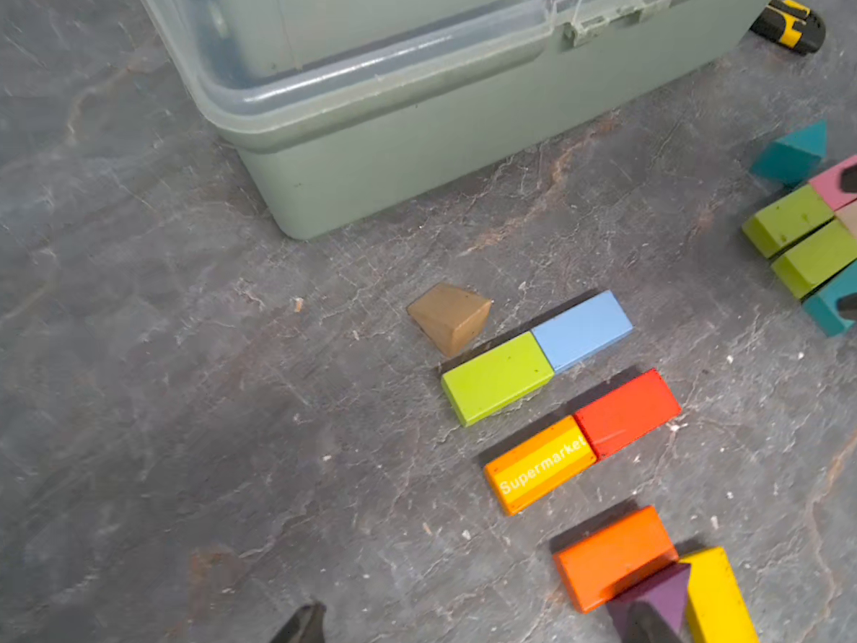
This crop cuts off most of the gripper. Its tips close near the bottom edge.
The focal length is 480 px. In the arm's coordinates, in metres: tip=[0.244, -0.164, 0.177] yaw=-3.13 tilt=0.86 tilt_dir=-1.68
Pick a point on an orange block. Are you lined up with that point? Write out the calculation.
Orange block: pixel (625, 551)
Spot straight below the gripper: (427, 599)
Error right in the picture ≈ 0.103 m
Error up in the picture ≈ 0.021 m
Picture right, in the arm's axes = (cos(yaw), sin(yaw)) = (cos(-3.13), sin(-3.13)) = (-1.000, -0.012)
Picture up, in the arm's axes = (-sin(yaw), cos(yaw)) = (0.012, -1.000)
Move = error right * picture right + error up * picture up = 0.103 * (-1.000, -0.012) + 0.021 * (0.012, -1.000) = (-0.103, -0.022) m
Target = tip + move = (0.244, -0.164) + (-0.103, -0.022) = (0.141, -0.186) m
Distance to move = sqrt((-0.103)^2 + (-0.022)^2) = 0.105 m
Lined up (within 0.02 m)? 0.105 >= 0.02, so no
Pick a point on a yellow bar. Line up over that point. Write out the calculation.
Yellow bar: pixel (553, 455)
Spot straight below the gripper: (427, 599)
Error right in the picture ≈ 0.068 m
Error up in the picture ≈ 0.068 m
Picture right, in the arm's axes = (cos(yaw), sin(yaw)) = (cos(-3.13), sin(-3.13)) = (-1.000, -0.012)
Picture up, in the arm's axes = (-sin(yaw), cos(yaw)) = (0.012, -1.000)
Move = error right * picture right + error up * picture up = 0.068 * (-1.000, -0.012) + 0.068 * (0.012, -1.000) = (-0.067, -0.069) m
Target = tip + move = (0.244, -0.164) + (-0.067, -0.069) = (0.177, -0.233) m
Distance to move = sqrt((-0.067)^2 + (-0.069)^2) = 0.096 m
Lined up before the move (within 0.02 m)? 0.096 >= 0.02, so no
